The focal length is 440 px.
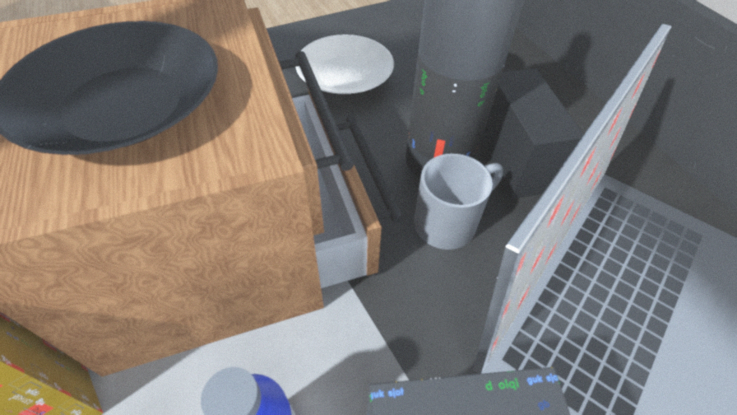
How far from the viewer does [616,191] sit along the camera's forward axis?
20.83 inches

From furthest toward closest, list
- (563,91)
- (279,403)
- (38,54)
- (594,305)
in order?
1. (563,91)
2. (594,305)
3. (38,54)
4. (279,403)

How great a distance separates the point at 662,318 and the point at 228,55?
467mm

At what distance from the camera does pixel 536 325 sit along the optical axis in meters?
0.424

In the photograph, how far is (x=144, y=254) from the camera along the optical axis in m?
0.290

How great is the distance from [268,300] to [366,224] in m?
0.111

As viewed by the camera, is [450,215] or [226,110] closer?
[226,110]

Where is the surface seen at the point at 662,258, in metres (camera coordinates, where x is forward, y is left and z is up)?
(0.472, -0.314, -0.055)

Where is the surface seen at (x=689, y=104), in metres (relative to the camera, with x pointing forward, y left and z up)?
(0.536, -0.389, 0.125)

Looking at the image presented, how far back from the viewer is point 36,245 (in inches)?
10.00

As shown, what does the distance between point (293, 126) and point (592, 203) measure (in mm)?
376

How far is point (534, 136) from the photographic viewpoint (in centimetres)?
46.7

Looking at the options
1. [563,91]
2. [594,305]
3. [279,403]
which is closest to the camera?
[279,403]

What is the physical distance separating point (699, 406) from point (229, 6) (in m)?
0.543

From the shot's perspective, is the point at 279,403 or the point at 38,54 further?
the point at 38,54

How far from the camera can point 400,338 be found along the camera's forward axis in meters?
0.427

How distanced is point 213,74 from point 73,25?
0.576 ft

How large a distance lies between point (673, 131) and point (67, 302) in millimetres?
672

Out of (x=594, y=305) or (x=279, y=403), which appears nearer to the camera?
(x=279, y=403)

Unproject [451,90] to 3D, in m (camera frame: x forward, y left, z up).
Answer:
(0.435, -0.081, 0.115)

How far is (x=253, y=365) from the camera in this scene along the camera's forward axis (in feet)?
1.342

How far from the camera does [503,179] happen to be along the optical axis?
0.543m

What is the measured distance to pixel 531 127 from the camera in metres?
0.476
